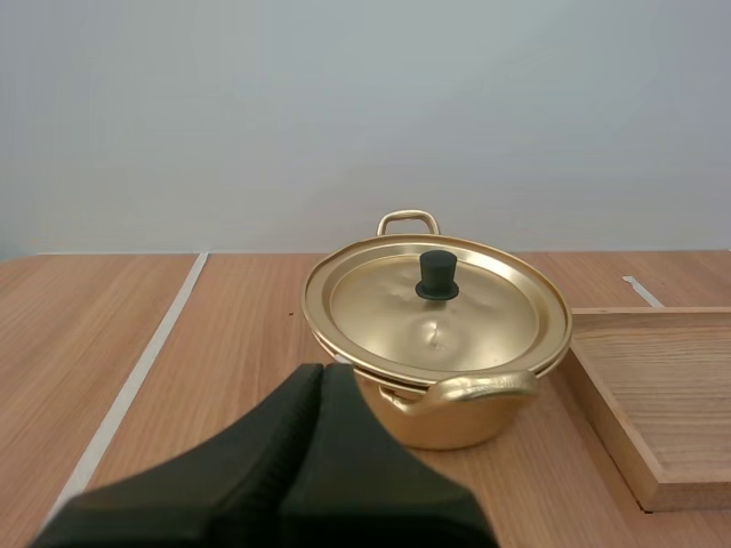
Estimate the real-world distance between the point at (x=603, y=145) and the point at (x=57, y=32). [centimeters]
Around 51.2 centimeters
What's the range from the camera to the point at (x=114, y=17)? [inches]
Around 14.5 inches
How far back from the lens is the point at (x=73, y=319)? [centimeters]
Around 37.9 centimeters
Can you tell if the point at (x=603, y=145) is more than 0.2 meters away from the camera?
Yep
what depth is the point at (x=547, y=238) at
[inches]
Around 19.7 inches
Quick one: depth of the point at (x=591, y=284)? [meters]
Around 0.447 meters
